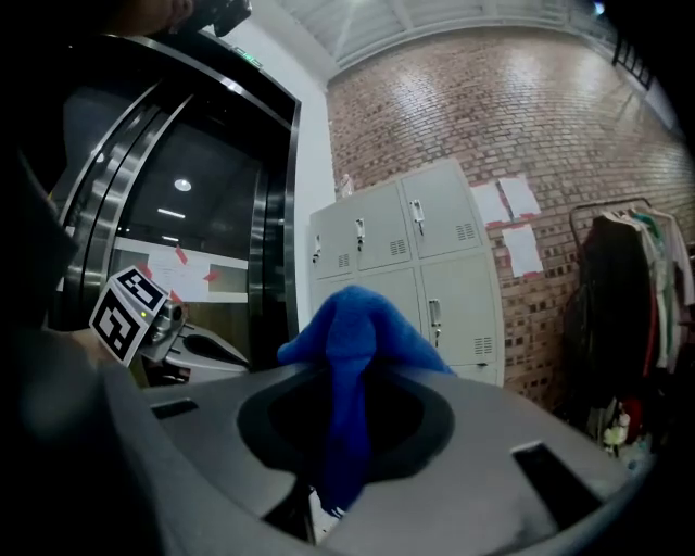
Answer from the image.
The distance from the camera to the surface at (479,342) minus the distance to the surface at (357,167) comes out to -890 millimetres.
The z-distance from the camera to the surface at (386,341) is 89 millimetres.
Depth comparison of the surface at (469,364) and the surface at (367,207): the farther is the surface at (367,207).
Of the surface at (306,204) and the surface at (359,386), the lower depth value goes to the surface at (359,386).
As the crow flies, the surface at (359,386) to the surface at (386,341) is 31 millimetres.
